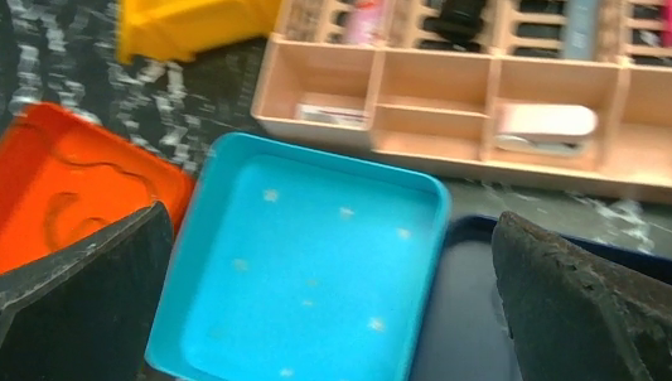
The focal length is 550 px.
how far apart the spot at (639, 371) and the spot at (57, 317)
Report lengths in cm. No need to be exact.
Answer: Somewhere around 9 cm.
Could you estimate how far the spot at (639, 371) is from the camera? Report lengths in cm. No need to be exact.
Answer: Roughly 8 cm.
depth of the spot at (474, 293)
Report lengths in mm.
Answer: It's 409 mm away.
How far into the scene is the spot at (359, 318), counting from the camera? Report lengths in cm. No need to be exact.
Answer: Close to 42 cm.
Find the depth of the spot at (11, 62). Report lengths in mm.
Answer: Close to 570 mm.
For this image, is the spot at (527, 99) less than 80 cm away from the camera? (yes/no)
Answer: yes
